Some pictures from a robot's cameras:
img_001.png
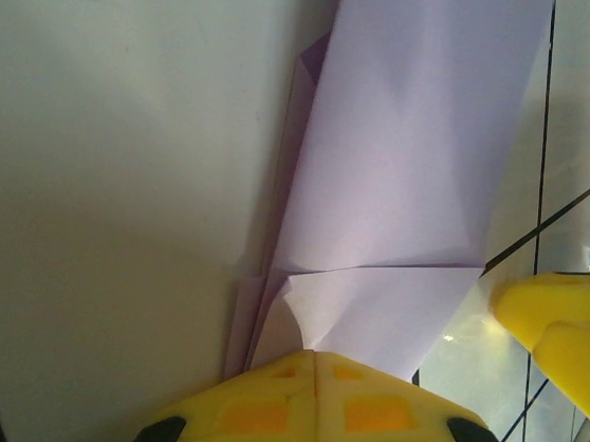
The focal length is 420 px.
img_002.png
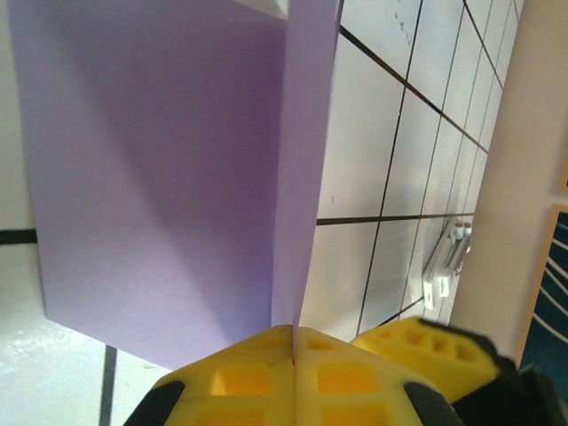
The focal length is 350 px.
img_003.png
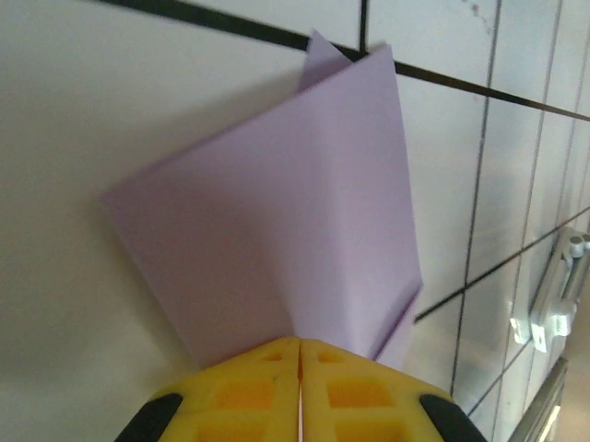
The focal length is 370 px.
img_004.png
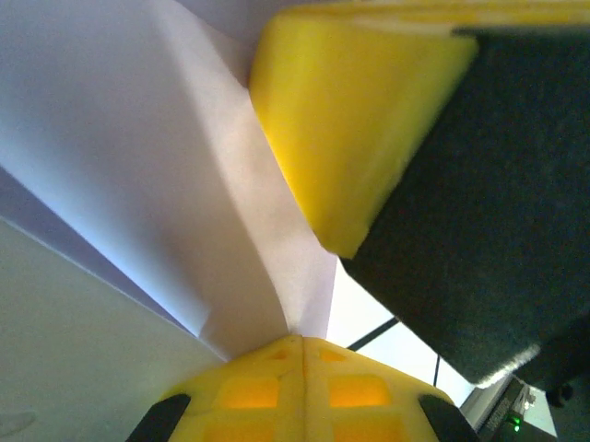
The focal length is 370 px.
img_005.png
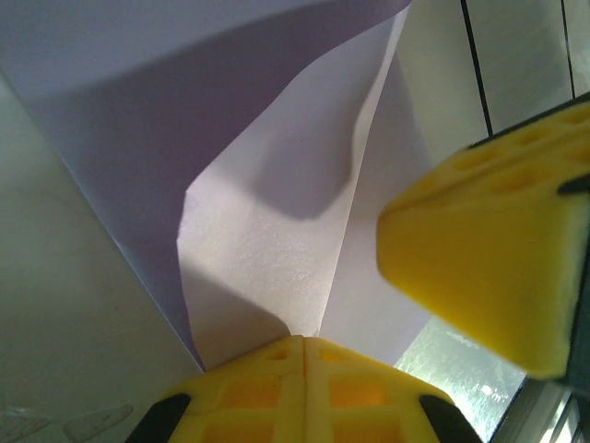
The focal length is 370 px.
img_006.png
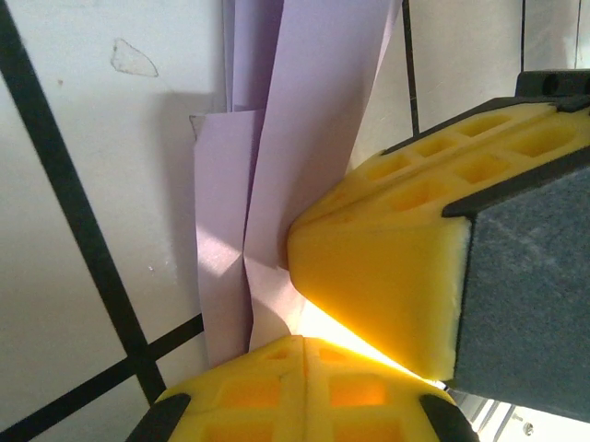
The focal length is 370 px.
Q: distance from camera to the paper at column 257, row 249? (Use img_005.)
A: I'd say 8.7 centimeters.
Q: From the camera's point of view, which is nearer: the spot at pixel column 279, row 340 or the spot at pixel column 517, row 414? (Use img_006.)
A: Pretty sure it's the spot at pixel column 279, row 340.
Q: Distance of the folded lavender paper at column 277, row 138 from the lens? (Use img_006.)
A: That's 7.8 centimeters.
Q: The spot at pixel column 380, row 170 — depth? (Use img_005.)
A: The depth is 11.2 centimeters.
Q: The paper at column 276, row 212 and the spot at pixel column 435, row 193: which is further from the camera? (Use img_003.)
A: Probably the spot at pixel column 435, row 193.
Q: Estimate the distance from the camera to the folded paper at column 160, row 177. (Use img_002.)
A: It's 11.4 centimeters away.
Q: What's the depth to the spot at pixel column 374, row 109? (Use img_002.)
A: The depth is 22.4 centimeters.
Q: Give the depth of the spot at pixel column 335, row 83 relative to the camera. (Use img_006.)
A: Somewhere near 8.5 centimeters.
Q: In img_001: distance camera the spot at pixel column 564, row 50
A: Its depth is about 17.6 centimeters.
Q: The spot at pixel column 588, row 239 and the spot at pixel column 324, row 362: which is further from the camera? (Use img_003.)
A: The farther one is the spot at pixel column 588, row 239.
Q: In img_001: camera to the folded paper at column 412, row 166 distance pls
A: I'd say 10.8 centimeters.
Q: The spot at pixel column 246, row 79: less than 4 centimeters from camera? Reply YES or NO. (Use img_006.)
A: NO.
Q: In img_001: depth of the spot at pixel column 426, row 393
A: Depth: 7.1 centimeters.
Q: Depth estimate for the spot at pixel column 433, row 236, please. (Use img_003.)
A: Its depth is about 15.8 centimeters.
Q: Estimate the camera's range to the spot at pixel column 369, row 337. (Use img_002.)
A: 16.6 centimeters.
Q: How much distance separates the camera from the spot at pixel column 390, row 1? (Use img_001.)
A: 9.1 centimeters, roughly.
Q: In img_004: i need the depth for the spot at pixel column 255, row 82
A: Somewhere near 6.7 centimeters.
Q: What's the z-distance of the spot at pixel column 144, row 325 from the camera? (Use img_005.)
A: I'd say 7.3 centimeters.
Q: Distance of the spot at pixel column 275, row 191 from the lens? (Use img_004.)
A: 8.0 centimeters, roughly.
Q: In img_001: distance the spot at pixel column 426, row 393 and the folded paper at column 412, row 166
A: ~5.8 centimeters
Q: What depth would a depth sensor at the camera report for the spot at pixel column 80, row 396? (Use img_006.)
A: 6.1 centimeters.
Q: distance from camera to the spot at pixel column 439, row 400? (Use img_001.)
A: Depth: 6.9 centimeters.
